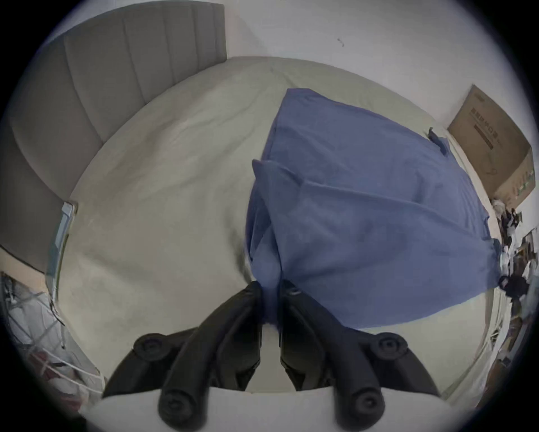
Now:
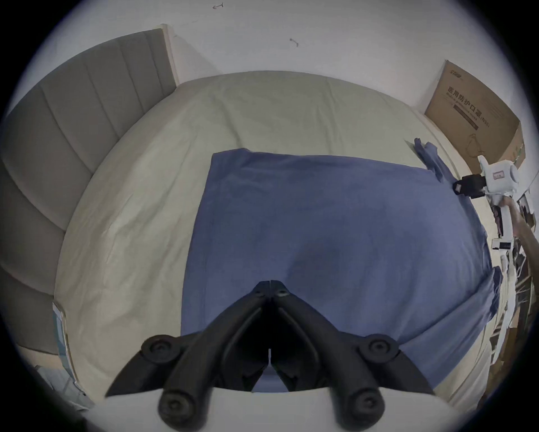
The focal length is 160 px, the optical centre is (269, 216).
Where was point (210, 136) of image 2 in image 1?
[278, 87]
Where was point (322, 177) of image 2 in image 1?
[366, 127]
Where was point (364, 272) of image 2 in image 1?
[401, 185]
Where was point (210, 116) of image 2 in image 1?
[273, 77]
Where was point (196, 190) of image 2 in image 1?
[274, 110]
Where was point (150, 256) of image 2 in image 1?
[227, 138]
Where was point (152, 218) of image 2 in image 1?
[231, 119]
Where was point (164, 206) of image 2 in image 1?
[243, 114]
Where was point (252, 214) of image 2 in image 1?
[321, 129]
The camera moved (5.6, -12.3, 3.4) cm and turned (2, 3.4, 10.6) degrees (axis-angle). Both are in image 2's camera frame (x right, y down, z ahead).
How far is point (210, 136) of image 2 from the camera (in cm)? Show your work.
Match in image 1: (278, 87)
Lens distortion: too large to triangulate
Depth by eye ≈ 24.3 cm
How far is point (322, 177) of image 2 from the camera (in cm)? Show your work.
Match in image 1: (366, 127)
Lens distortion: too large to triangulate
Depth by eye ≈ 19.8 cm
